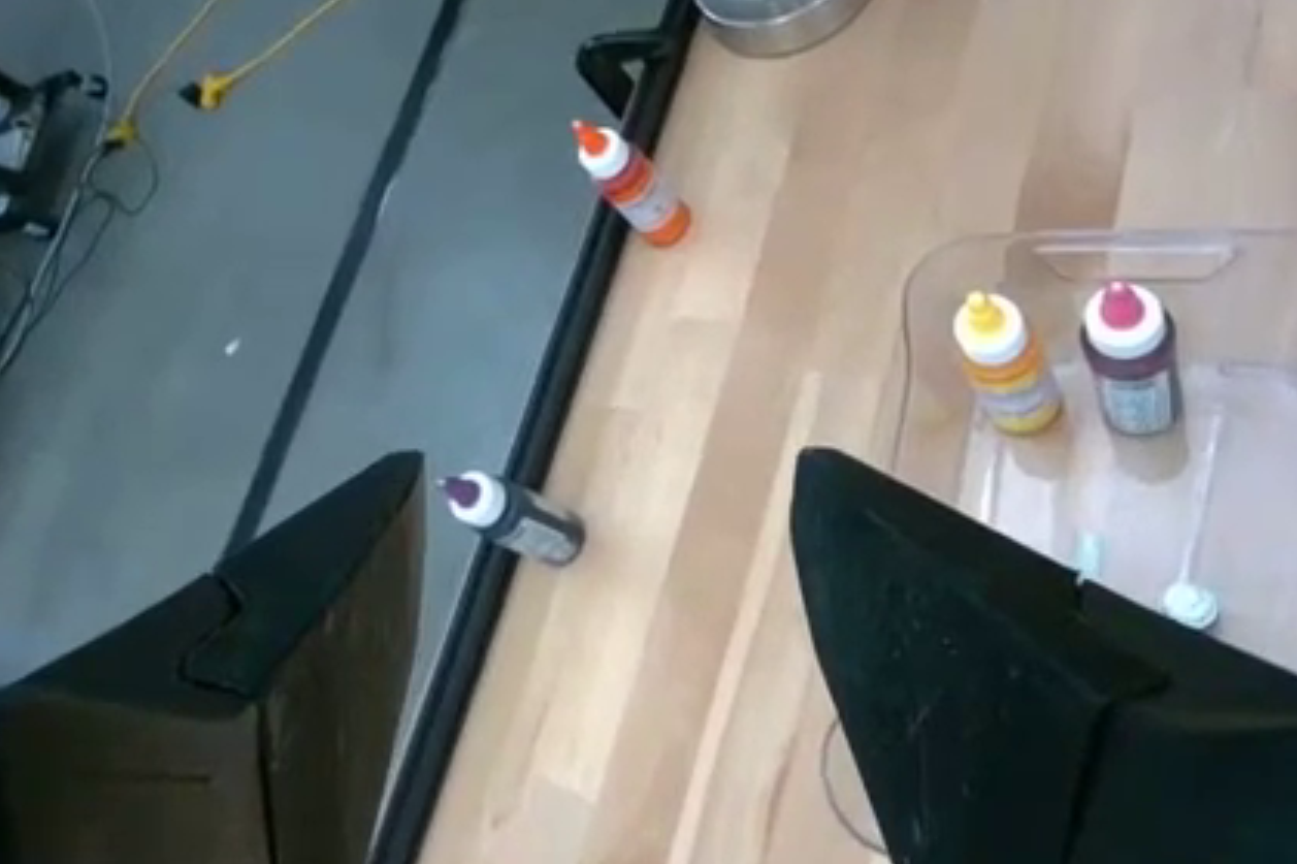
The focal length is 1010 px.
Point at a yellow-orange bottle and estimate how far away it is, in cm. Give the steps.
Pixel: (1007, 370)
Endpoints: (969, 380), (1038, 345)
Size in pixels = √((1038 - 969)² + (380 - 345)²) = 77 px
Actual size ≈ 3.2 cm
Distance = focal length · actual size / size in pixels = 1010 · 3.2 / 77 = 42.0 cm
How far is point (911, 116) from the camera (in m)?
0.603
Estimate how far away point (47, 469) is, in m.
2.614
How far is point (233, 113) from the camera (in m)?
2.870
